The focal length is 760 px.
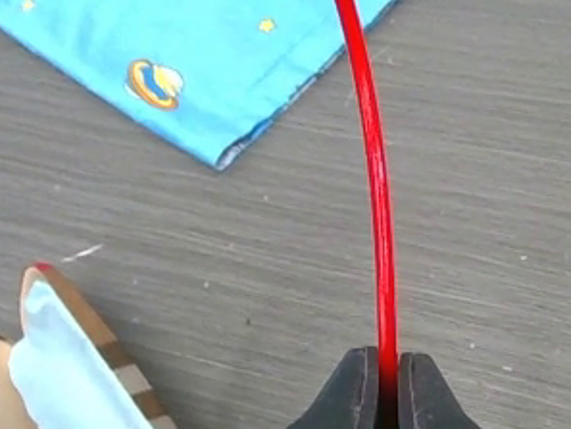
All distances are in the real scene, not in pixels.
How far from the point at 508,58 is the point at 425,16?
0.068 m

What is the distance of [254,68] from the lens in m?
0.507

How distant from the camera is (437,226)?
415 millimetres

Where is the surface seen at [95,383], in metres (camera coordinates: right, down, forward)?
(-0.090, 0.081, 0.372)

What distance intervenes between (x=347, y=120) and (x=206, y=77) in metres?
0.101

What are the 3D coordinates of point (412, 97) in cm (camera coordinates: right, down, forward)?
(7.9, -7.3, 47.1)

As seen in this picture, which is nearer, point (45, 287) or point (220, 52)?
point (45, 287)

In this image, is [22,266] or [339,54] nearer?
[22,266]

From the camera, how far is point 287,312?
1.343 ft

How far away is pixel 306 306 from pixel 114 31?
262mm

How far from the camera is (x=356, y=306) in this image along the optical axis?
0.401 m

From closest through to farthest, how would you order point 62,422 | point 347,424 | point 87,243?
point 347,424, point 62,422, point 87,243

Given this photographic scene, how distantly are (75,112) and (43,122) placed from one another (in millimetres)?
23

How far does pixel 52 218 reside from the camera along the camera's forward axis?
19.12 inches

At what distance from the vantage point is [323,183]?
45.0 cm

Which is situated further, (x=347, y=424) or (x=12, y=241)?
(x=12, y=241)

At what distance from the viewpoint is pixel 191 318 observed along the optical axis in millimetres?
423

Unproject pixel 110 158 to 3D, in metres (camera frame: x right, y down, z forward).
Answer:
(-0.108, -0.034, 0.502)

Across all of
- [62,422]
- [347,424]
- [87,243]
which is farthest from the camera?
[87,243]

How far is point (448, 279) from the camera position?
39.6cm

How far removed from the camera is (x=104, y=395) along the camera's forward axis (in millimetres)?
364

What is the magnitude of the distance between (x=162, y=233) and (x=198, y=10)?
0.579 ft

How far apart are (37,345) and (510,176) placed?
27.3 centimetres
